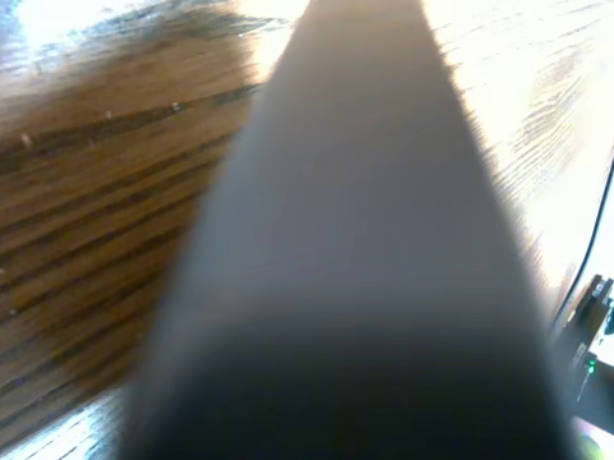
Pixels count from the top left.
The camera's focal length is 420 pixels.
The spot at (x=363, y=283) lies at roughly 4.3 inches from the camera.
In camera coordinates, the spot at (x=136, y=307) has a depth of 3.3 inches.
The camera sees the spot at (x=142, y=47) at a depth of 2.8 inches.
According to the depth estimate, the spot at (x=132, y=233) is 3.1 inches from the camera.
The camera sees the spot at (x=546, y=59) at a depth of 7.5 inches.
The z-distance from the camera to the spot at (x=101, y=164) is 2.8 inches.
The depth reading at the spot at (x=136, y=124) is 2.9 inches.
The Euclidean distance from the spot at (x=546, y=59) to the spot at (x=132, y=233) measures 7.9 inches.
